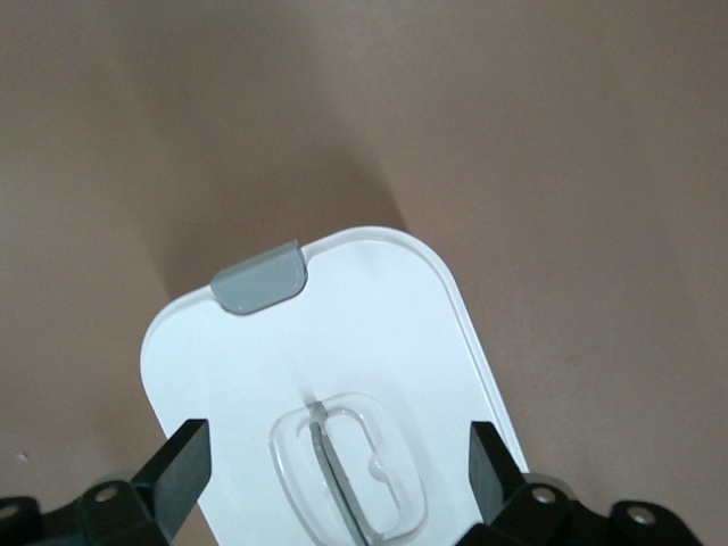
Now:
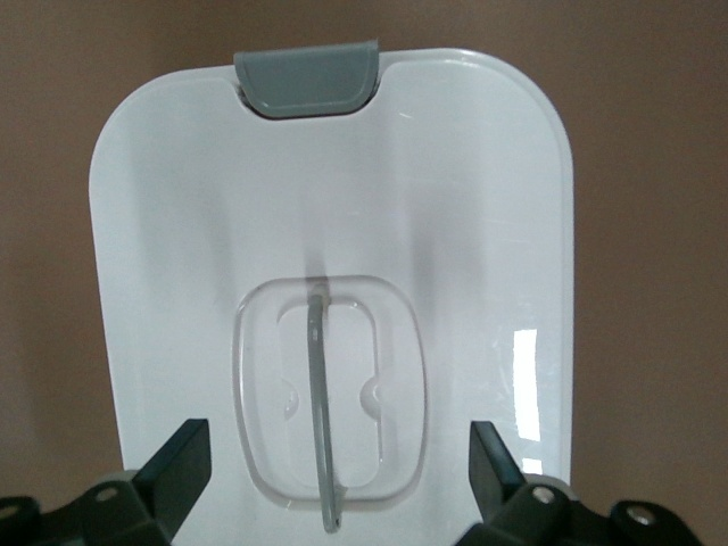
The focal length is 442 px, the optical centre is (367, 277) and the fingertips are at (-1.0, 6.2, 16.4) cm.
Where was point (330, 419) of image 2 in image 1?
[353, 490]
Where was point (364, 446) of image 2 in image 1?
[384, 501]
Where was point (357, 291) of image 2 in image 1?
[343, 402]
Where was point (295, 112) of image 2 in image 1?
[260, 305]
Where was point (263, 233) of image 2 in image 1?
[268, 386]
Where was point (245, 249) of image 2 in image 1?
[260, 400]
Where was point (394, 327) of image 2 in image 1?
[375, 417]
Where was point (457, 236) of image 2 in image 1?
[393, 350]
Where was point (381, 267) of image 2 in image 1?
[351, 385]
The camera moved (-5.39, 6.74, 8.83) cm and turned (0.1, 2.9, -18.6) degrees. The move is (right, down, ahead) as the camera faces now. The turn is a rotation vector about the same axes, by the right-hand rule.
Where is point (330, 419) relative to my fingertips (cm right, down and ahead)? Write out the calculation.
Match in image 1: (353, 490)
Lens distortion: small
Without the rotation = (353, 490) rotated by (-0.1, -2.9, 18.6) degrees = (263, 473)
Parallax in x = 263 - 330 = -67 px
Pixels from centre = 263 - 367 = -104 px
Depth = (focal length * move right - pixels from centre * move ahead) / parallax = (442 * (-5.39) - (-104) * 8.83) / (-67) = (-2382.38 - (-918.32)) / (-67) = -1464.06 / (-67) = 21.9 cm
Right of the camera = (x - centre x) * depth / focal length = (330 - 367) * 21.9 / 442 = -1.8 cm
Down from the camera = (y - centre y) * depth / focal length = (419 - 277) * 21.9 / 442 = 7.0 cm
From the fingertips = (right, down, depth) - fingertips = (-1.8, 7.0, 21.9) - (-1.0, 6.2, 16.4) = (-0.8, 0.8, 5.5) cm
Between the fingers? no
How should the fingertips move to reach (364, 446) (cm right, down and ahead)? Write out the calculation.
Match in image 1: (384, 501)
Lens distortion: small
Without the rotation = (384, 501) rotated by (-0.1, -2.9, 18.6) degrees = (289, 493)
Parallax in x = 289 - 364 = -75 px
Pixels from centre = 289 - 367 = -78 px
Depth = (focal length * move right - pixels from centre * move ahead) / parallax = (442 * (-5.39) - (-78) * 8.83) / (-75) = (-2382.38 - (-688.74)) / (-75) = -1693.64 / (-75) = 22.6 cm
Right of the camera = (x - centre x) * depth / focal length = (364 - 367) * 22.6 / 442 = -0.2 cm
Down from the camera = (y - centre y) * depth / focal length = (446 - 277) * 22.6 / 442 = 8.6 cm
From the fingertips = (right, down, depth) - fingertips = (-0.2, 8.6, 22.6) - (-1.0, 6.2, 16.4) = (0.8, 2.4, 6.2) cm
Between the fingers? no
